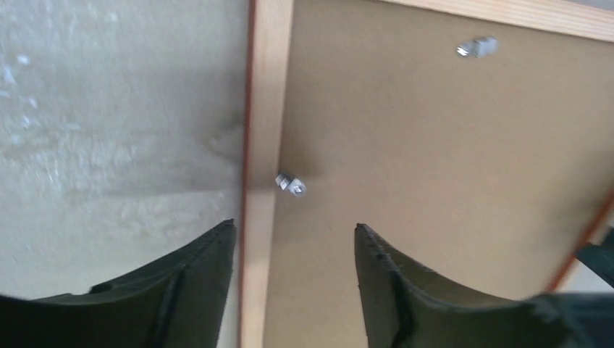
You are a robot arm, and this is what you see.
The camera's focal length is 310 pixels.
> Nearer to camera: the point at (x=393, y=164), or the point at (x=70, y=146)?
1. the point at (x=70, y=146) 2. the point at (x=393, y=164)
1. the point at (x=70, y=146)
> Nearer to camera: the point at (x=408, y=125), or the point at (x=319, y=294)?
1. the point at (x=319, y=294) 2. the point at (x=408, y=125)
2. the point at (x=408, y=125)
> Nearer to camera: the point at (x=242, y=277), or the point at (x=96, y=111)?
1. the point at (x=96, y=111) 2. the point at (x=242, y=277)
1. the point at (x=96, y=111)
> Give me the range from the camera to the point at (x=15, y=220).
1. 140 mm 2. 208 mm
1. 140 mm
